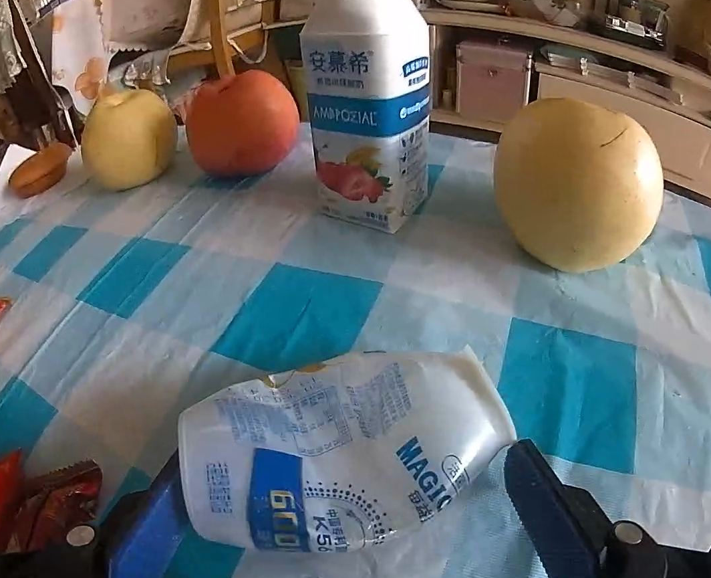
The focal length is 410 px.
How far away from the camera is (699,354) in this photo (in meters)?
0.132

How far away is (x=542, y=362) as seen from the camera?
14.1 cm

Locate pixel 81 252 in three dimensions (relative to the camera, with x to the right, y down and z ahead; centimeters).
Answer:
(-18.4, -3.0, 23.2)

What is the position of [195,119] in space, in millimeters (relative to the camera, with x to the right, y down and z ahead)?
(-105, -116, 244)

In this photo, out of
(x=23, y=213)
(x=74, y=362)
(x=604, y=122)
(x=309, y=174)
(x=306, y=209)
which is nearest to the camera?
(x=604, y=122)

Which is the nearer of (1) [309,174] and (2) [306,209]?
(2) [306,209]

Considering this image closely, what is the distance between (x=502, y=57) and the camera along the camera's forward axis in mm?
971

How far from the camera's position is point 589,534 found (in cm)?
6.3

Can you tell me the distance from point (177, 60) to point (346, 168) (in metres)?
1.368

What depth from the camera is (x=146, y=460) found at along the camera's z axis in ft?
0.413

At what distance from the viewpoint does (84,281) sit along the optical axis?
20.9cm

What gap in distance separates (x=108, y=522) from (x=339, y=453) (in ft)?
0.202

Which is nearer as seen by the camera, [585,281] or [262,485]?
[262,485]

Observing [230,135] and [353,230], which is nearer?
[353,230]

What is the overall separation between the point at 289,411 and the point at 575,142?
140mm

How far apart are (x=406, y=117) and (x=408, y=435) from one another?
0.133 metres

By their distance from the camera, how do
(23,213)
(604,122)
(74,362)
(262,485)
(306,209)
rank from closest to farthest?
(262,485), (604,122), (74,362), (306,209), (23,213)

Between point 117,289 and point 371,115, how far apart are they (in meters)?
0.158

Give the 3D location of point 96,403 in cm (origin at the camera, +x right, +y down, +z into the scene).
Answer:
(-11.1, 4.6, 14.5)

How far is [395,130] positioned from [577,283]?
10.6 cm

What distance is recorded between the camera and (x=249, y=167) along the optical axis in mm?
255

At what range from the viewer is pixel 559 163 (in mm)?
141

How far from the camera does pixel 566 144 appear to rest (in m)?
0.137
